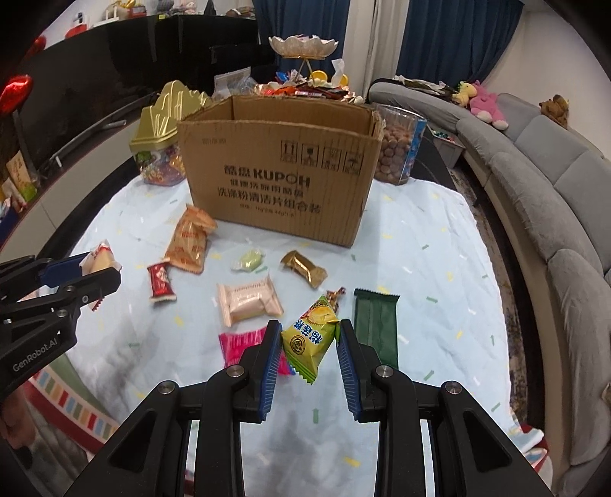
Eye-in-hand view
[request] For this image, determine the depth of the green durian candy packet near (311, 338). A rough figure will do.
[reply] around 0.11 meters
[request] At what distance from the camera does the surface at (157, 254) appear? A rough figure will do.
[reply] around 0.28 meters
[request] For the log: distance between the surface at (370, 90) and the green durian candy packet near (311, 338)? A rough figure will do.
[reply] around 2.07 meters
[request] Give the 3D distance separating the surface at (246, 75) and the surface at (341, 106). A rough figure will do.
[reply] around 0.50 meters
[request] Which is more close to camera, the surface at (354, 90) or the surface at (341, 106)?
[reply] the surface at (341, 106)
